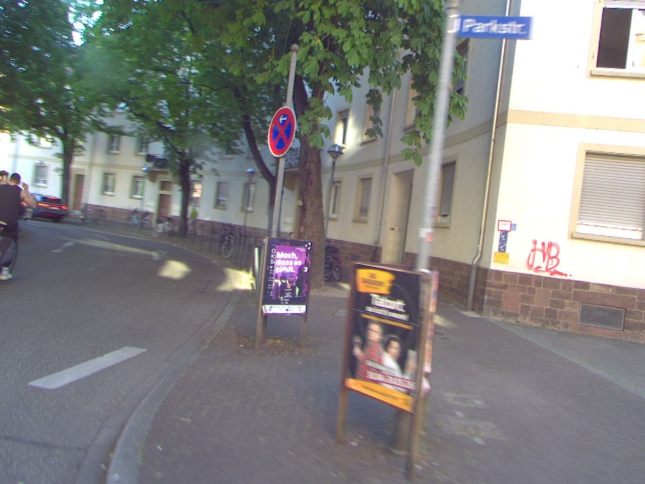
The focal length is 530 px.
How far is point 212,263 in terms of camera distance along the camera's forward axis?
17208 mm

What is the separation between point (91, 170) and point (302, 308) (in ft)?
129

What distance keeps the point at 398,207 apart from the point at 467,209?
5806 mm

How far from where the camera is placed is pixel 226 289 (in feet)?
37.7

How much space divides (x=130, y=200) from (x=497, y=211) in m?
33.8

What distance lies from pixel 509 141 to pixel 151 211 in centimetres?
3186

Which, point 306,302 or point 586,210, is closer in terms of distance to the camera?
point 306,302

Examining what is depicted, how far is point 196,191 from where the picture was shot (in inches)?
1210

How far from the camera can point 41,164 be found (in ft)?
130

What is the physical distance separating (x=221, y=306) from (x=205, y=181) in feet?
87.1

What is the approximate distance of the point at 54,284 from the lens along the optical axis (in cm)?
930

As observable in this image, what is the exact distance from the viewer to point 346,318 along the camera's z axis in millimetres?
8949

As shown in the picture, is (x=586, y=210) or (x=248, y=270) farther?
(x=248, y=270)

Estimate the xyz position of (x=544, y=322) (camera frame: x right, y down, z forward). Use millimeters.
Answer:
(4258, 1489, 10203)

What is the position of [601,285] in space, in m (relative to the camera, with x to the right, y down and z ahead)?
(5.29, 0.78, 10.01)

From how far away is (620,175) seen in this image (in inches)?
397

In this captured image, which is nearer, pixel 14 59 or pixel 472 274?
pixel 472 274

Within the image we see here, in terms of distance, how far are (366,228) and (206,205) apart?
1721cm

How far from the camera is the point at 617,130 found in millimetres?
9966

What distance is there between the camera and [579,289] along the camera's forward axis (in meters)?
10.1

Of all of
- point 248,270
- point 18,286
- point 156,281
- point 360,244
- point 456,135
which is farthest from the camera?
point 360,244

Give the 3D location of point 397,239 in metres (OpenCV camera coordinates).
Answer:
(2.55, -0.11, 18.08)

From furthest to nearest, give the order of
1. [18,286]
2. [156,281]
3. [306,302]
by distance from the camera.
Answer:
[156,281]
[18,286]
[306,302]
